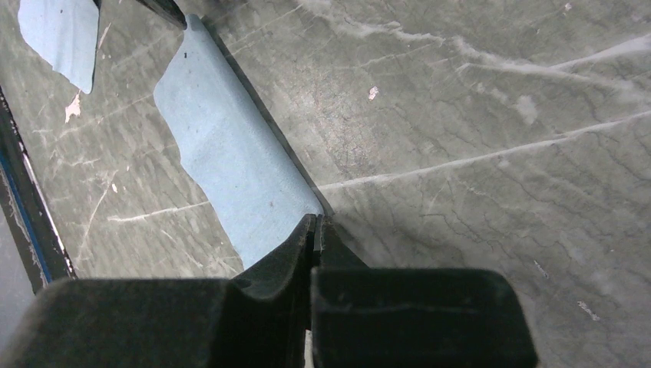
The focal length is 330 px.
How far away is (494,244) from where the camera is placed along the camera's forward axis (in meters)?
0.118

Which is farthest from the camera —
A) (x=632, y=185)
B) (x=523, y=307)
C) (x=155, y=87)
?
(x=155, y=87)

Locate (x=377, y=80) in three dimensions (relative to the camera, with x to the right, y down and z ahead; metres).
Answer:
(0.018, -0.040, 0.131)

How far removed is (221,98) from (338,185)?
0.264 feet

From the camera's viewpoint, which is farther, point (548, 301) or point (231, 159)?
point (231, 159)

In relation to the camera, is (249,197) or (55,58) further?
(55,58)

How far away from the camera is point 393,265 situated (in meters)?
0.140

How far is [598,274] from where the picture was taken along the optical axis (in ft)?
0.335

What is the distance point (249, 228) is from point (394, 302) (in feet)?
0.514

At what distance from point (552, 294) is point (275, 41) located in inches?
5.90

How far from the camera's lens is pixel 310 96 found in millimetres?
149

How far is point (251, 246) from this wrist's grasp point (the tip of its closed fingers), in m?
0.052

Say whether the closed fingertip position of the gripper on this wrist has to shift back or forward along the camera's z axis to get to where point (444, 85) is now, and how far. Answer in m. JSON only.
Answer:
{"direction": "back", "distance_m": 0.031}

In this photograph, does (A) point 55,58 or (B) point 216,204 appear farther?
(A) point 55,58

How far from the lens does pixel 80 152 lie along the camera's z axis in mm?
280

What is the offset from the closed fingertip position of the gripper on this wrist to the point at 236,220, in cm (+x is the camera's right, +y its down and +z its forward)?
(-4.7, 0.2, 3.5)

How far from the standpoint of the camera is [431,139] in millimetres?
123

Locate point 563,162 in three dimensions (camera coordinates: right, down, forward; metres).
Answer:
(0.072, -0.006, 0.103)

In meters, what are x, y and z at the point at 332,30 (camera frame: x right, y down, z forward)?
(0.001, -0.063, 0.138)

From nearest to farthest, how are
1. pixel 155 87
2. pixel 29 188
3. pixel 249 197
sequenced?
1. pixel 249 197
2. pixel 155 87
3. pixel 29 188

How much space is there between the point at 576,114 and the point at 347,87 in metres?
0.080

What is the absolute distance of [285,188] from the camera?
161 millimetres

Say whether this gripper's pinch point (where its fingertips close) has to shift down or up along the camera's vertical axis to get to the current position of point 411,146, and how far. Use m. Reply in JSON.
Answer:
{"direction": "up", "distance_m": 0.033}

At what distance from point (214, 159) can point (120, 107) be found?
0.345 ft

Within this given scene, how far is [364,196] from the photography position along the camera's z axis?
142 millimetres

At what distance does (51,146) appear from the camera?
1.018 ft
